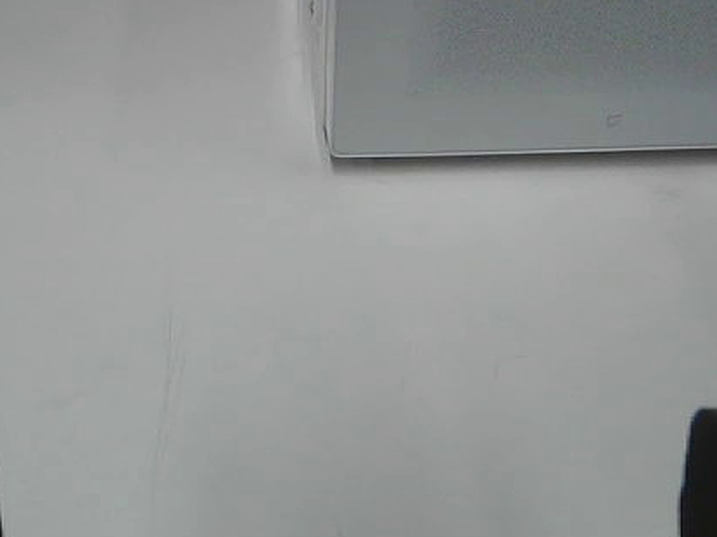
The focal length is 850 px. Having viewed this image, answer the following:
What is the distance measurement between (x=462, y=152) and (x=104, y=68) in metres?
0.267

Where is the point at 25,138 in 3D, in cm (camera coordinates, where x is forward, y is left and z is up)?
(55.4, 21.6, 8.4)

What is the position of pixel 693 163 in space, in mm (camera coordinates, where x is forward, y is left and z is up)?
(545, -211, 66)

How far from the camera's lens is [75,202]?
51.4 centimetres

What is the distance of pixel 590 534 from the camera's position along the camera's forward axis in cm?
37.7

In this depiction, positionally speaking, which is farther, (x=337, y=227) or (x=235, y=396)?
(x=337, y=227)

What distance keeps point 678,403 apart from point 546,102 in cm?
19.0

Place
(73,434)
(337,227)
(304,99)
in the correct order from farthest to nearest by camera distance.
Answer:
(304,99), (337,227), (73,434)

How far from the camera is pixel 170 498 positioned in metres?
0.384

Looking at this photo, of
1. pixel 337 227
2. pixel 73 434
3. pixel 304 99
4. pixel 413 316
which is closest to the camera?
pixel 73 434

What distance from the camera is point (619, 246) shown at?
19.50 inches

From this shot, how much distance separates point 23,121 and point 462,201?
0.966ft

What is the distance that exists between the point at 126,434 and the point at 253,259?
0.126 meters

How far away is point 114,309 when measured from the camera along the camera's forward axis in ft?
1.505

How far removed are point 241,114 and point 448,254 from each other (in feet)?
0.601

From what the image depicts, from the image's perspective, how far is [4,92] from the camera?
0.588m

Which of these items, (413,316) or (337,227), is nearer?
(413,316)

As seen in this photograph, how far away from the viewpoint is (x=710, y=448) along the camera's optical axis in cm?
11.4

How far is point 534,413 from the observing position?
16.48 inches

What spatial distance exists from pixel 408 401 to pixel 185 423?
0.359ft

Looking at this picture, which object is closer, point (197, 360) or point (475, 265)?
point (197, 360)

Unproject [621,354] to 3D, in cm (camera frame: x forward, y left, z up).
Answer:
(44.2, -13.5, -4.5)

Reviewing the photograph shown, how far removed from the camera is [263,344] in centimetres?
44.4
